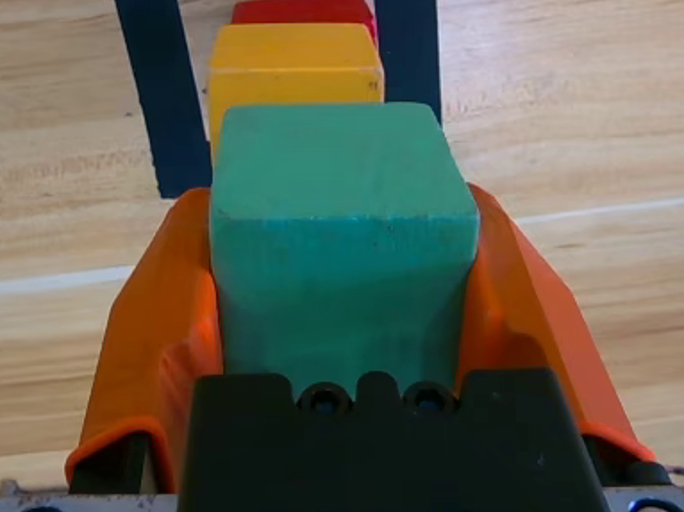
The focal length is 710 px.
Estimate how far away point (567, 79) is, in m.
0.24
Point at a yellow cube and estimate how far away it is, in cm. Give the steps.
Location: (265, 63)
Edge pixels: (209, 90), (373, 44)
Apparent size = √((373 − 209)² + (90 − 44)²) = 170 px
Actual size ≈ 4.0 cm
Depth = focal length × actual size ÷ apparent size = 710 × 4.0 ÷ 170 = 16.7 cm
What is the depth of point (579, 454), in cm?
7.1
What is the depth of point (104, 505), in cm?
7.7
